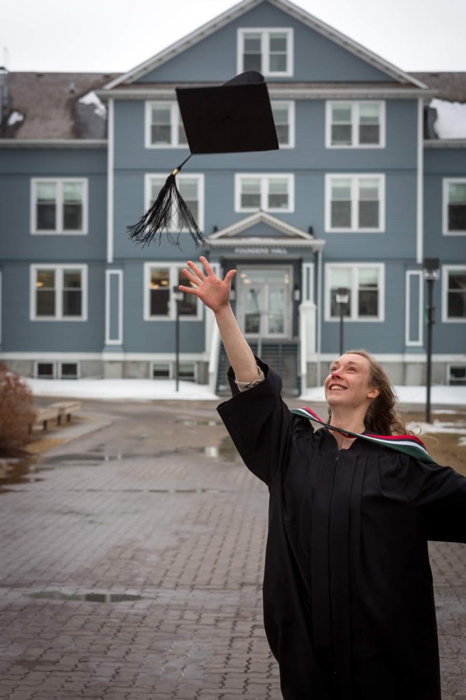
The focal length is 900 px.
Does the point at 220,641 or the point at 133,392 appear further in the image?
the point at 133,392

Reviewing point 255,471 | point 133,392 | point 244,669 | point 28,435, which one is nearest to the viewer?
point 255,471

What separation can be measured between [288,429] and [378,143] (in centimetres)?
3116

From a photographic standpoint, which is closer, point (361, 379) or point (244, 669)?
point (361, 379)

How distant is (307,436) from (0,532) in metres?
6.80

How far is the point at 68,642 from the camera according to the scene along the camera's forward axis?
5.91m

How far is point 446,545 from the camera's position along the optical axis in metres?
9.03

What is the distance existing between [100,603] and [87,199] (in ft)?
93.9

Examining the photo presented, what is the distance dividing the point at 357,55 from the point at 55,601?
29.5m

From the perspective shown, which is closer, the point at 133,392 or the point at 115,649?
the point at 115,649

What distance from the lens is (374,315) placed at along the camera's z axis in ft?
109

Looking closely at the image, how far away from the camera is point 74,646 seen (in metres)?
5.83

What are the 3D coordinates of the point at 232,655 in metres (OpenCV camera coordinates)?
(0.00, 1.93, 5.69)

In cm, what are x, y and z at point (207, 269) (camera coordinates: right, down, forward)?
(-9, -29, 322)

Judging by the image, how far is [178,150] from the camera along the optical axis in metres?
33.2

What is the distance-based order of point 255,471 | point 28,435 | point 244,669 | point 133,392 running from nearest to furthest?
point 255,471, point 244,669, point 28,435, point 133,392

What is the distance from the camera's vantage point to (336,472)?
3021 millimetres

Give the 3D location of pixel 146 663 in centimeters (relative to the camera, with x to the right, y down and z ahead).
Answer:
(-53, 192, 551)

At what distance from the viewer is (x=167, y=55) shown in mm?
32781

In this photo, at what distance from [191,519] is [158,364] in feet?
77.8

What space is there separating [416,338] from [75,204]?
13.8 meters

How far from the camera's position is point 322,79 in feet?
109

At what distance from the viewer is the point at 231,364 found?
327 centimetres
